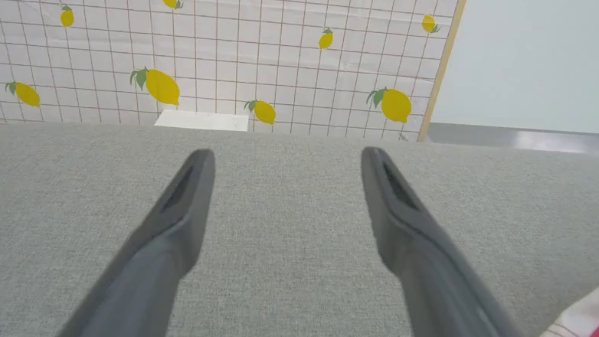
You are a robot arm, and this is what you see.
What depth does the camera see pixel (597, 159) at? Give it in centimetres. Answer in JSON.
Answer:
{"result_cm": 48.0}
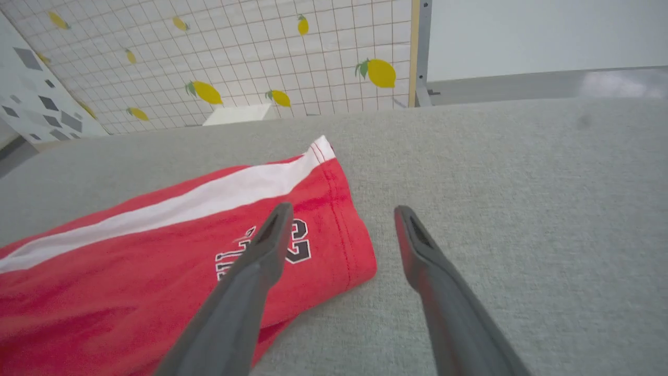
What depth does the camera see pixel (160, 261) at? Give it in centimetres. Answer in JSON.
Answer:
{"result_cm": 18.0}
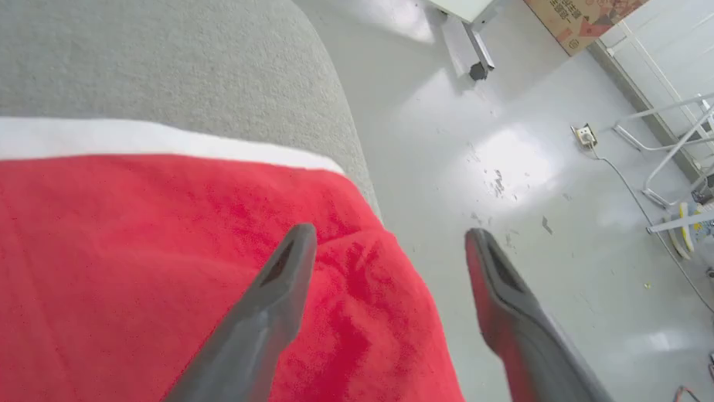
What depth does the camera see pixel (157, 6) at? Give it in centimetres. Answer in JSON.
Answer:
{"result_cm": 23.4}
